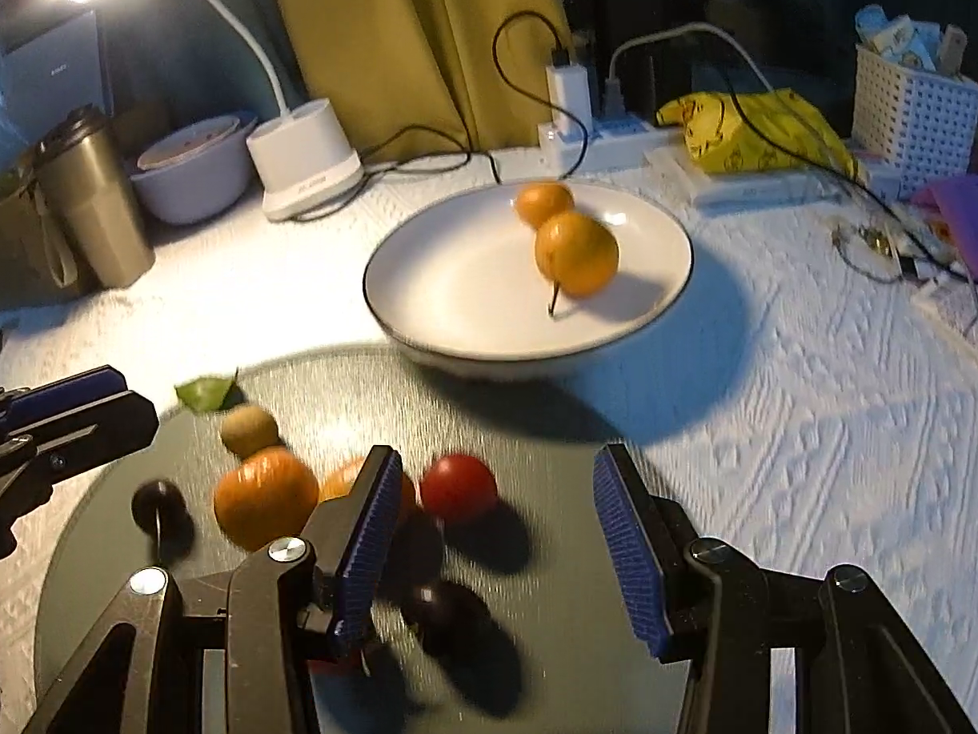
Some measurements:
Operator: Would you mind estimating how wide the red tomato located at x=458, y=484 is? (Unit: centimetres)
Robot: 3
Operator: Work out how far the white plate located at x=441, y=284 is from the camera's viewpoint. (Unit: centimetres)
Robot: 29
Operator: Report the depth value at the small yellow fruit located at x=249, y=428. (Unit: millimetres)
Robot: 199
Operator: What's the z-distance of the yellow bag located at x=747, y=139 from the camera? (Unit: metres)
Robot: 0.29
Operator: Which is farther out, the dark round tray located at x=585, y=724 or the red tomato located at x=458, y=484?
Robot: red tomato
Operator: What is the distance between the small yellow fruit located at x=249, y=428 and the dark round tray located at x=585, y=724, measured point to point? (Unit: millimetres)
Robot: 180
